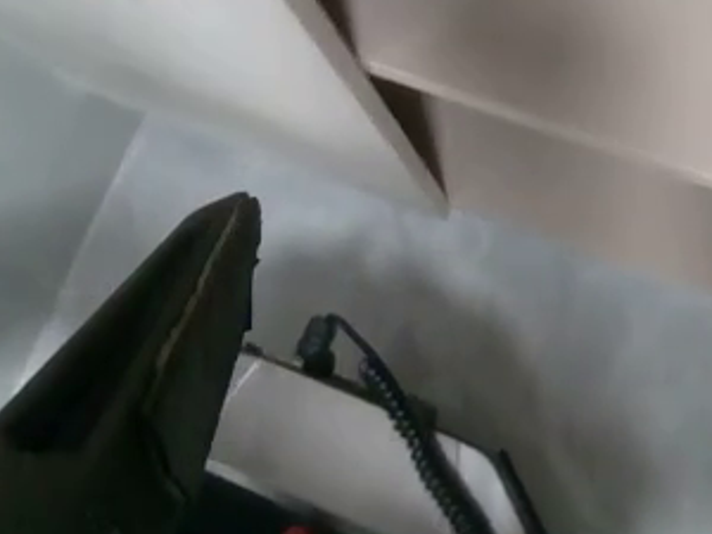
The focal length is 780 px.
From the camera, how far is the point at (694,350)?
0.749 m
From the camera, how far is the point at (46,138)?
0.863 m
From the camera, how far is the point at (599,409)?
0.780 m
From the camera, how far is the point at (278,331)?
0.912 m
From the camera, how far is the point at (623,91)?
0.458 m
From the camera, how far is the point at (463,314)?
0.840 m
